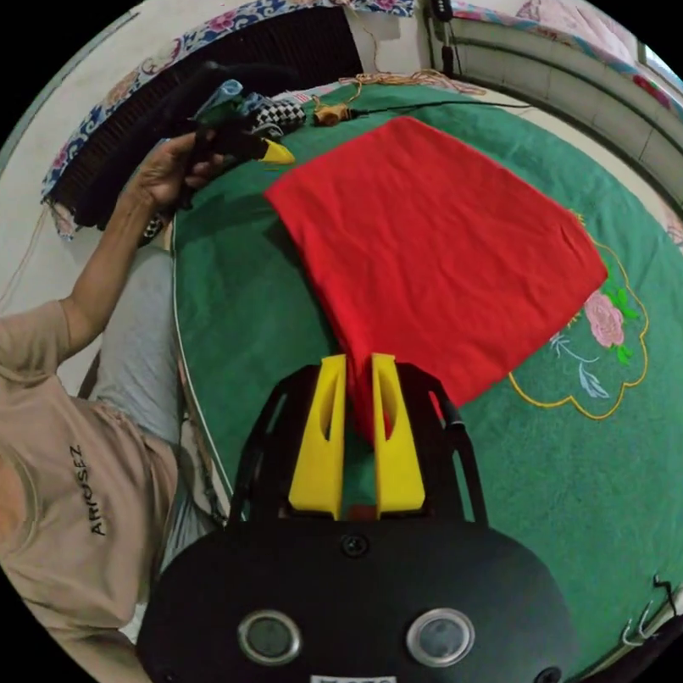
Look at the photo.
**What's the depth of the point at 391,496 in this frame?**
Approximately 57 mm.

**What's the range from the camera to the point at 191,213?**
Approximately 460 mm.

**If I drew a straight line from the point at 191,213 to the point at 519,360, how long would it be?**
Approximately 670 mm.

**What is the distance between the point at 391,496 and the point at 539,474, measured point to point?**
Approximately 196 mm.

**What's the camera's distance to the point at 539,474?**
Approximately 141 mm.

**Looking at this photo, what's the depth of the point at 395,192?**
Approximately 249 mm.

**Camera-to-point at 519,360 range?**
Approximately 173 mm.

